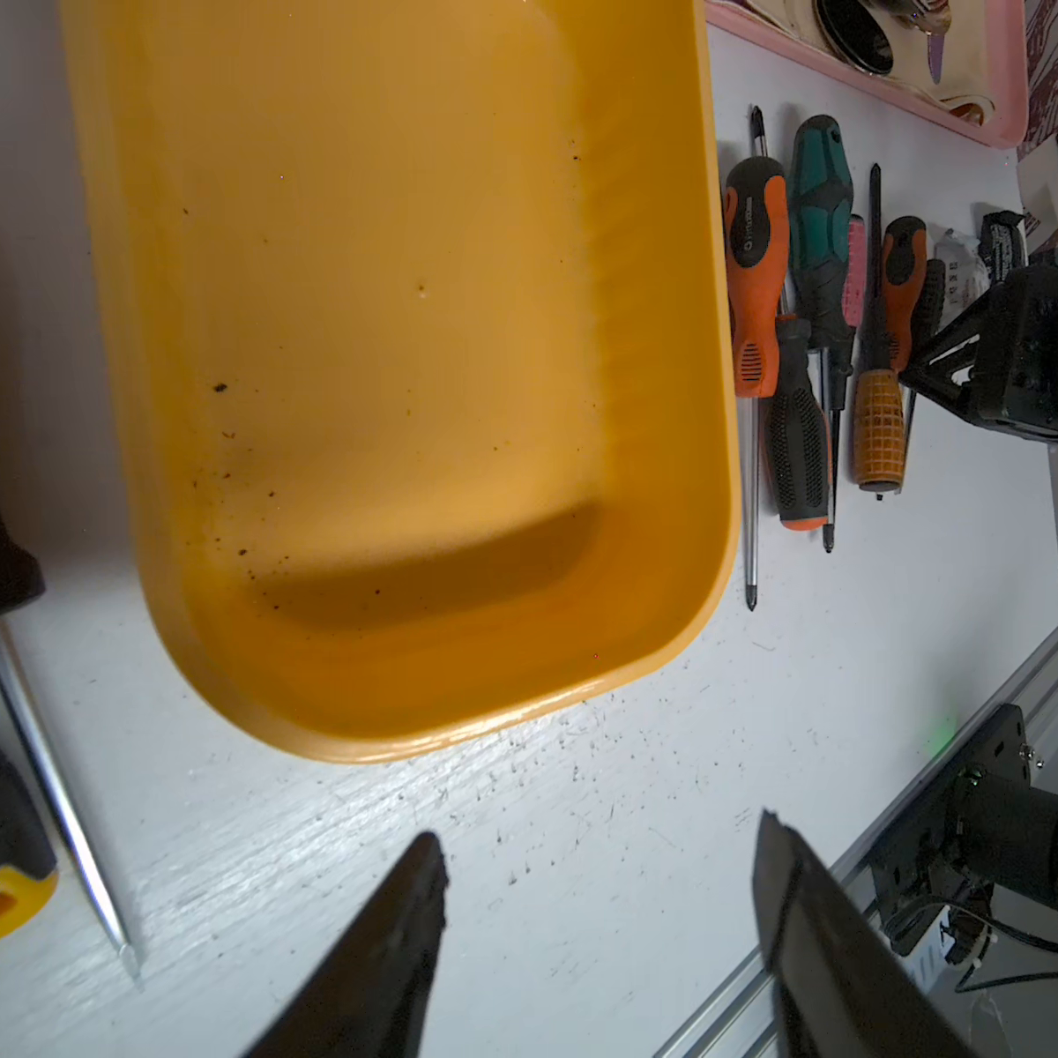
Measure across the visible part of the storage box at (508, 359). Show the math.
Physical span ≈ 15.9 cm
Edges: (112, 389), (725, 344)
Apparent span = √((725 − 112)² + (389 − 344)²) = 615 px
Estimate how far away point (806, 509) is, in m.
0.285
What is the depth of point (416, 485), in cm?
20.0
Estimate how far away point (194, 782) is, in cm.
16.8
